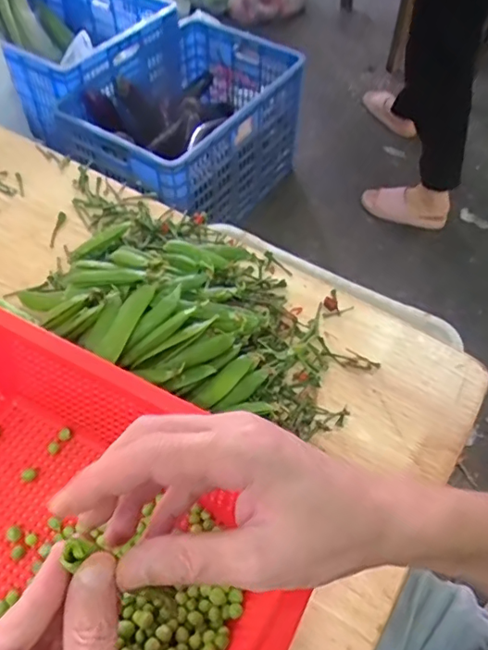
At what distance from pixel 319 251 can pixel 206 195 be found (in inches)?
16.86

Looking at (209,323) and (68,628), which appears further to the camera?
(209,323)

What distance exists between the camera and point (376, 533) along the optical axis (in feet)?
0.818

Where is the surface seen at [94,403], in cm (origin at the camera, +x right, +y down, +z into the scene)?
(-10.8, 5.7, 39.7)

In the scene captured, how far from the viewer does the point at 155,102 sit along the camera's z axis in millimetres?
1657

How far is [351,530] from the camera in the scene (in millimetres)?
245

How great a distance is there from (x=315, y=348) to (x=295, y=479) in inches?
9.69

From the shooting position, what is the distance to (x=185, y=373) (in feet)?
1.387

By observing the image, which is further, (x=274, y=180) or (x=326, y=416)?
(x=274, y=180)

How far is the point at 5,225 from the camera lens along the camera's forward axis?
56.7 centimetres

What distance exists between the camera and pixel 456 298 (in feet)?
4.994

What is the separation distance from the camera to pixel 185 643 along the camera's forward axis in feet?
1.099

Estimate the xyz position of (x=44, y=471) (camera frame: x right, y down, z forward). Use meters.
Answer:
(-0.150, 0.110, 0.412)

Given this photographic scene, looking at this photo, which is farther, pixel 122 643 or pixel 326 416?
pixel 326 416

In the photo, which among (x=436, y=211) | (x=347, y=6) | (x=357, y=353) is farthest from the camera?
(x=347, y=6)

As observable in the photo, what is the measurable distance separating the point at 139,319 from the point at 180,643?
0.714 feet

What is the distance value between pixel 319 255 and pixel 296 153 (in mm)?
342

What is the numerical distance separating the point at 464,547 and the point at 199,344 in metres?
0.229

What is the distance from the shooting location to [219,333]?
428 millimetres

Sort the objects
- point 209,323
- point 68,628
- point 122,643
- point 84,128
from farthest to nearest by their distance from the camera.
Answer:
point 84,128 > point 209,323 > point 122,643 > point 68,628

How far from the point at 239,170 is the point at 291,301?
1097mm

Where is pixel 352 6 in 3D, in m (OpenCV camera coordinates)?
(0.480, -1.414, 2.436)

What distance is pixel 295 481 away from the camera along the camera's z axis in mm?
241
